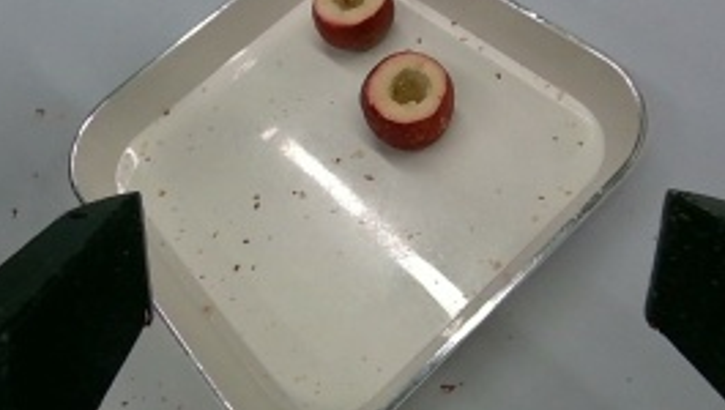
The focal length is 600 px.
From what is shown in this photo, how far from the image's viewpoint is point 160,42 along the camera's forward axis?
25.0cm

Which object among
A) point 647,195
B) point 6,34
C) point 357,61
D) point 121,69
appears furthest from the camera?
point 6,34

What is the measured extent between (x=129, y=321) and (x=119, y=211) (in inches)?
0.63

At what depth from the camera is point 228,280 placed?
0.190 meters

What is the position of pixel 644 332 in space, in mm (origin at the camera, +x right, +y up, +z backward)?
(75, -34, -163)

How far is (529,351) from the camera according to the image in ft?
0.546

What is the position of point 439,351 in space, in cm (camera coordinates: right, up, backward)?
(1.9, -3.7, -15.4)

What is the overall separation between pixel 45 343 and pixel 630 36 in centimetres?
20.3

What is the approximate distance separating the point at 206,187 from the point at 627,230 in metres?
0.136

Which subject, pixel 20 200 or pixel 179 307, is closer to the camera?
pixel 179 307

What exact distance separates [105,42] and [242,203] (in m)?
0.116

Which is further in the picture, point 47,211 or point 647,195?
point 47,211

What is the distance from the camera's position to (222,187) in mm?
206

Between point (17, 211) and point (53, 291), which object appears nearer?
point (53, 291)

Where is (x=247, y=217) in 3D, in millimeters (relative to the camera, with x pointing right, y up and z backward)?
(-39, -4, -199)

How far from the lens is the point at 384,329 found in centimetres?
17.4

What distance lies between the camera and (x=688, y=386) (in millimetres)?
156

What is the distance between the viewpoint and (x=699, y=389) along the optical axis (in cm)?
15.5

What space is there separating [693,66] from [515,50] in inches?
2.24

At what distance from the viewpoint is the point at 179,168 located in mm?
214

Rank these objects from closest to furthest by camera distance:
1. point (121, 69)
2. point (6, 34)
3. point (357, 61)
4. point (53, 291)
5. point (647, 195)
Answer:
point (53, 291) < point (647, 195) < point (357, 61) < point (121, 69) < point (6, 34)

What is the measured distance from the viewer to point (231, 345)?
18.0 centimetres

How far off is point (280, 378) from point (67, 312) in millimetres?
111
